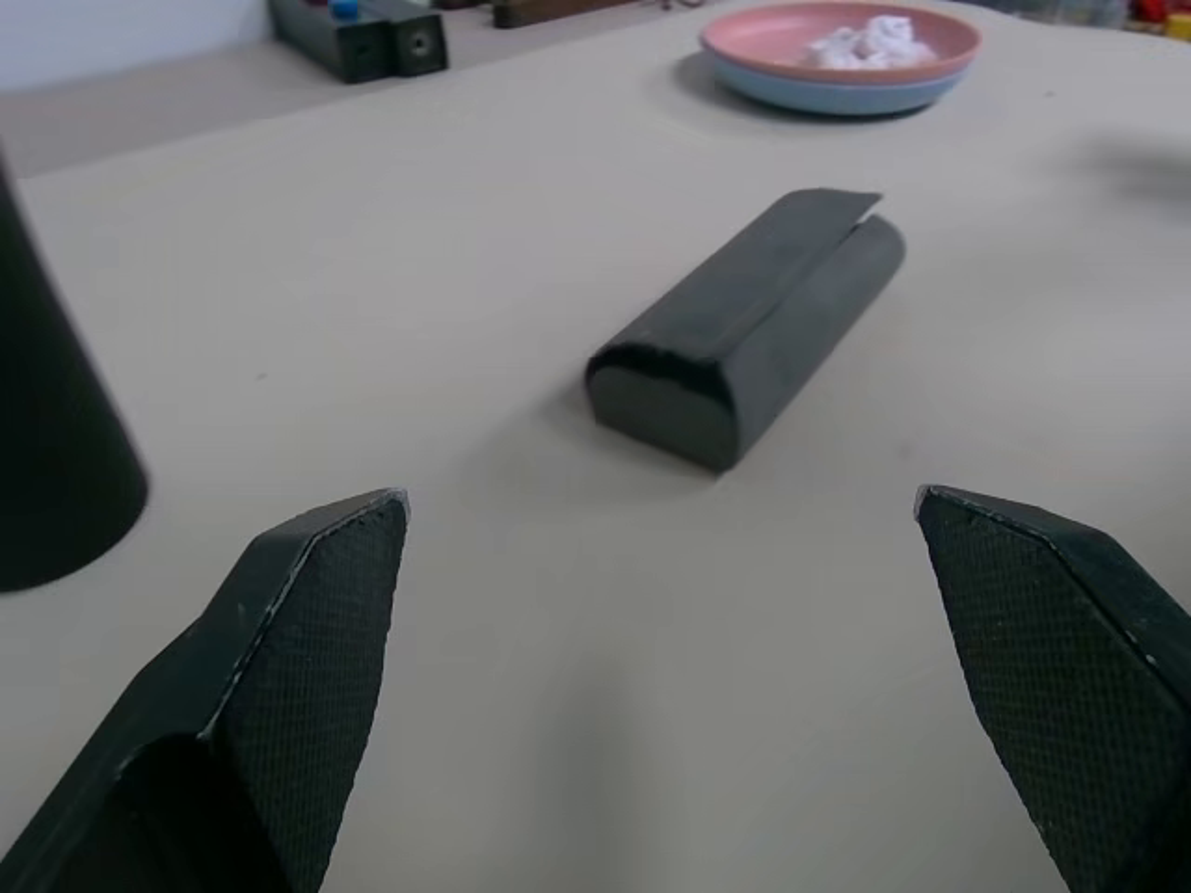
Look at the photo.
Tell me how wide the case near <747, 332> is. I need it in centimetres. Leave out the unit. Answer: 5.8
